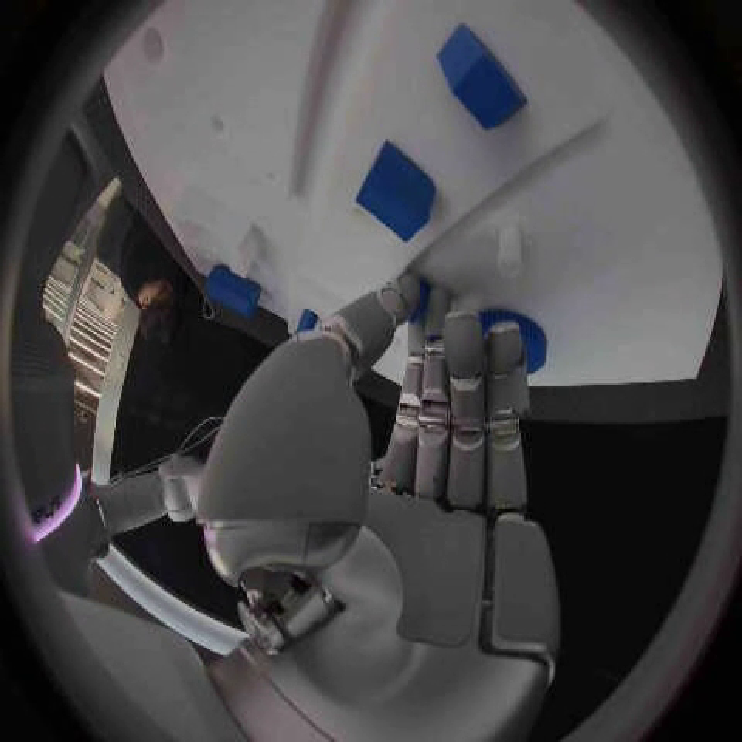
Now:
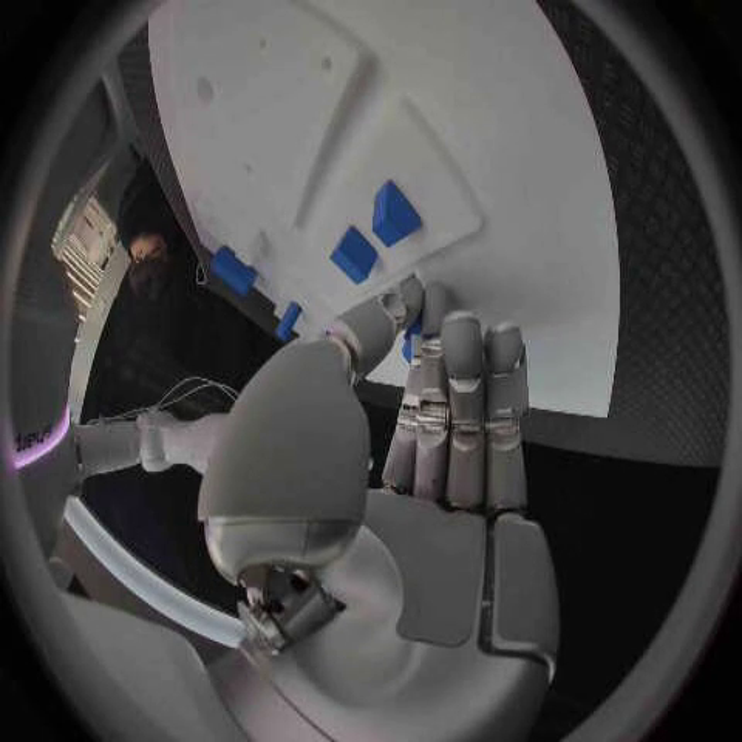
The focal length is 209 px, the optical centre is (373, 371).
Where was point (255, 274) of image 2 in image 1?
[257, 287]
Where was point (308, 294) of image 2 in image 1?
[321, 295]
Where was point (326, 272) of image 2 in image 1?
[345, 255]
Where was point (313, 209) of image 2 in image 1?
[315, 158]
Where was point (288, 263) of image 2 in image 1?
[292, 260]
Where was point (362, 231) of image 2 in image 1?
[402, 155]
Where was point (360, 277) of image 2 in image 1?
[411, 228]
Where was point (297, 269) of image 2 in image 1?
[304, 265]
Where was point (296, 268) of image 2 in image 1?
[302, 263]
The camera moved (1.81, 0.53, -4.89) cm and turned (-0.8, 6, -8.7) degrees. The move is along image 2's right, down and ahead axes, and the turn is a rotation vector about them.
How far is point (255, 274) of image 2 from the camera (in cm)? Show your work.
Match in image 1: (257, 287)
Lens distortion: too large to triangulate
Estimated depth ≈ 24.5 cm
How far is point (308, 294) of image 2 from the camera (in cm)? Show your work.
Match in image 1: (321, 295)
Lens distortion: too large to triangulate
Estimated depth ≈ 20.7 cm
